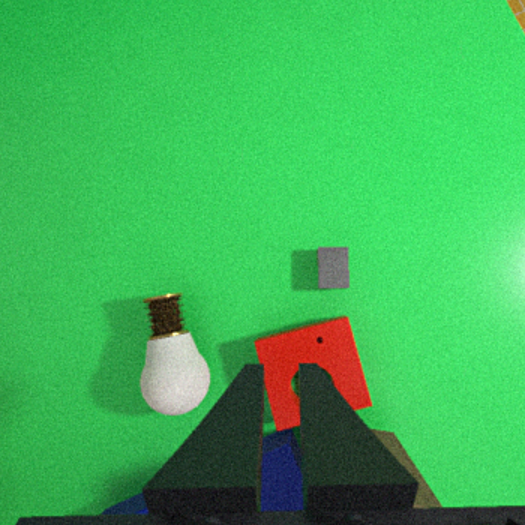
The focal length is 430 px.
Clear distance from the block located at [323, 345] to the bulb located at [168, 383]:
3cm
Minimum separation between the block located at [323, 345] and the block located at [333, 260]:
2cm
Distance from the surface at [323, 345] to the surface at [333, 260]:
5cm
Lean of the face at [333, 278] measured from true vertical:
90 degrees
